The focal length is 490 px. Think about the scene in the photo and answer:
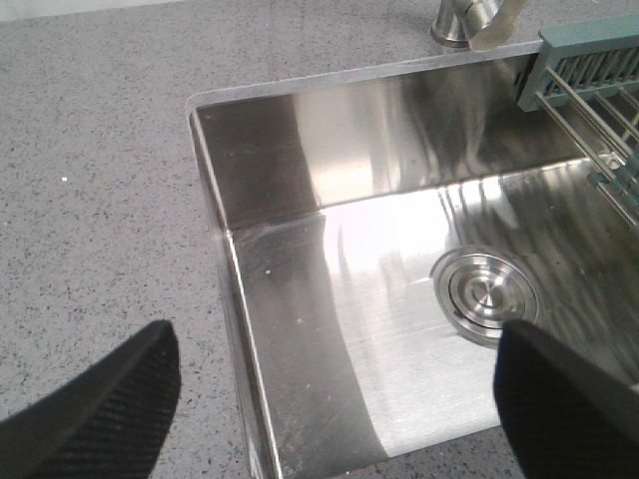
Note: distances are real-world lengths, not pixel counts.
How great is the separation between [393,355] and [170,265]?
0.904ft

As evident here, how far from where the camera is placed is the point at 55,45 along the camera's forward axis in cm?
49.3

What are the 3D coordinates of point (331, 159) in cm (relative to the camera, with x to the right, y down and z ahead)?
(2.8, -7.1, 56.0)

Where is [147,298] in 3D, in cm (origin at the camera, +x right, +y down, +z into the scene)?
(-10.6, 5.2, 32.6)

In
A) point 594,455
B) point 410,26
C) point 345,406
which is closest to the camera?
point 594,455

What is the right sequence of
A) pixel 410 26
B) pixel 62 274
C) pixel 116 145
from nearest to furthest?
pixel 62 274, pixel 116 145, pixel 410 26

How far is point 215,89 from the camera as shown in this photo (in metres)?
0.461

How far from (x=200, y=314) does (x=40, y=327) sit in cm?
9.9

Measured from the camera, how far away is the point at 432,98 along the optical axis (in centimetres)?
53.2

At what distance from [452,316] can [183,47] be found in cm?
40.6

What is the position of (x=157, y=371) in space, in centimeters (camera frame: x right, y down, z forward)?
(-3.0, 3.0, 9.8)

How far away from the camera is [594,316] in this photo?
0.552 metres

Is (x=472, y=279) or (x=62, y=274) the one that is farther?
(x=472, y=279)

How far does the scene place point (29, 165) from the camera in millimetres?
395

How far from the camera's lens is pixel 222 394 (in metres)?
0.290

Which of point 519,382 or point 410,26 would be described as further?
point 410,26

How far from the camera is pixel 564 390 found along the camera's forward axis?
0.282 feet

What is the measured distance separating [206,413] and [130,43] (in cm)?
38.3

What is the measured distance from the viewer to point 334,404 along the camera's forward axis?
48.0cm

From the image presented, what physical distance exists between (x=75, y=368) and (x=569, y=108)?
1.862 feet

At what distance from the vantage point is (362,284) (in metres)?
0.561

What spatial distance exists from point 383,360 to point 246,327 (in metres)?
0.148

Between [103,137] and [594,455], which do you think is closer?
[594,455]
